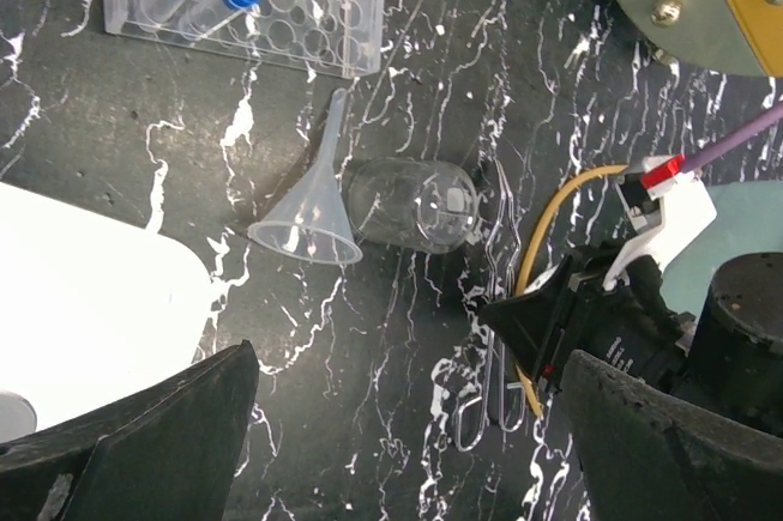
What lateral correction lines the TCP up with the funnel?
1) right by 51 mm
2) left by 51 mm
2
How far does the hand need to go straight ahead to be even with the funnel?
1) 76 mm
2) 132 mm
3) 398 mm
4) 229 mm
2
